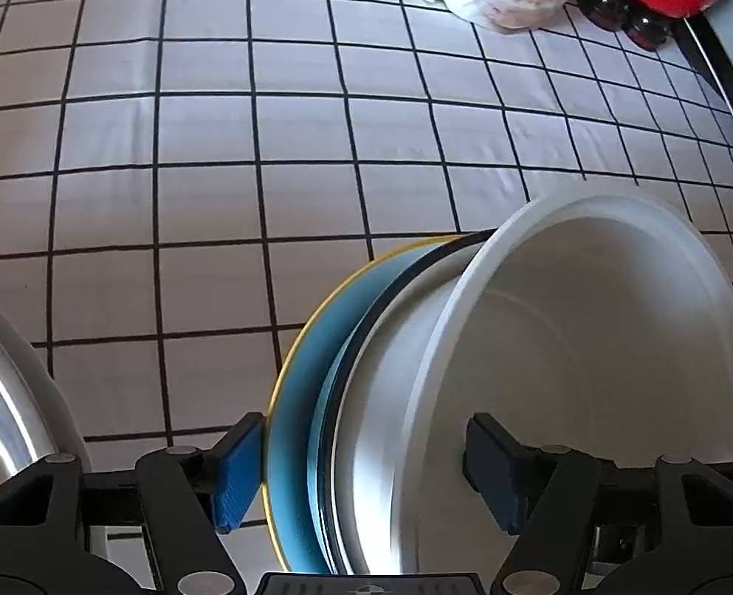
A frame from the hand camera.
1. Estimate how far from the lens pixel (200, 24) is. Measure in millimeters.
263 mm
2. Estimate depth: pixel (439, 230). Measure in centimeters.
26.6 cm
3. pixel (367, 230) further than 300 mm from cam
no
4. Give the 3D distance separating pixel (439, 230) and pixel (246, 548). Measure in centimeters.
17.0 cm
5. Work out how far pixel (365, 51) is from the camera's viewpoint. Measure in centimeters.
28.9 cm
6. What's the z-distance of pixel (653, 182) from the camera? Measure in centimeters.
33.3 cm
